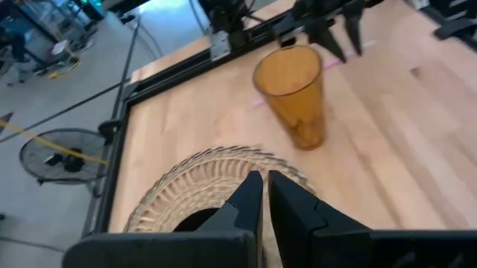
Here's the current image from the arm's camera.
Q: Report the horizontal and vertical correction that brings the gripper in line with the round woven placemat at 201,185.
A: left by 0.083 meters; down by 0.183 meters
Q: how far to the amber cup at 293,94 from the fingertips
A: 0.202 meters
